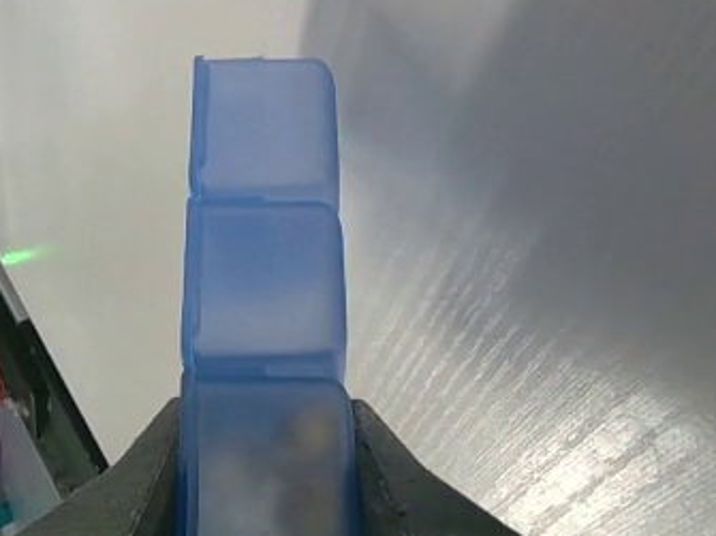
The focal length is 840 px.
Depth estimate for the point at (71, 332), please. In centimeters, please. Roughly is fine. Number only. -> 39
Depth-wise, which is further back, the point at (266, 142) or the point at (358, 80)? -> point at (358, 80)
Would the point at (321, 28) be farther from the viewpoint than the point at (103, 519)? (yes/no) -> yes
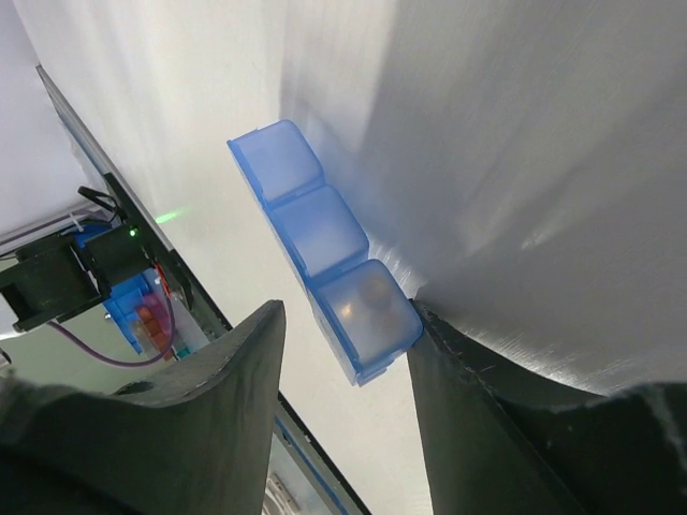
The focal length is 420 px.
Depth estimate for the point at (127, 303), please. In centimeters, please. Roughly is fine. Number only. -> 81
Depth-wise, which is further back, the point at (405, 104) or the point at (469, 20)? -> point at (405, 104)
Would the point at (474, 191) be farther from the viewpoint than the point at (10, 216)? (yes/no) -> no
